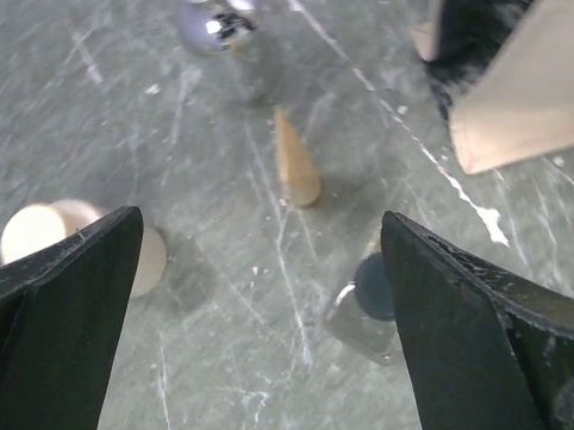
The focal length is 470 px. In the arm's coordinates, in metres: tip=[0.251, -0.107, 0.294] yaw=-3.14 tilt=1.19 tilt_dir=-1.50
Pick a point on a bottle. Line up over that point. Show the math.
Bottle: at (216, 13)
Where the gripper would land: (322, 279)
Gap right in the picture: about -0.069 m
Gap up in the picture: about 0.191 m
Picture right, in the arm's axes = (cos(yaw), sin(yaw)) = (cos(-3.14), sin(-3.14)) = (-1.000, -0.002)
Picture up, in the arm's axes = (-sin(yaw), cos(yaw)) = (0.002, -1.000)
Move = gap right * picture right + gap up * picture up = -0.069 * (-1.000, -0.002) + 0.191 * (0.002, -1.000) = (0.069, -0.191) m
New position = tip + move = (0.251, -0.107) + (0.069, -0.191) = (0.320, -0.298) m
Length of the move = sqrt(0.069^2 + (-0.191)^2) = 0.203 m
Lined up before the move (within 0.02 m)? 0.203 >= 0.02, so no
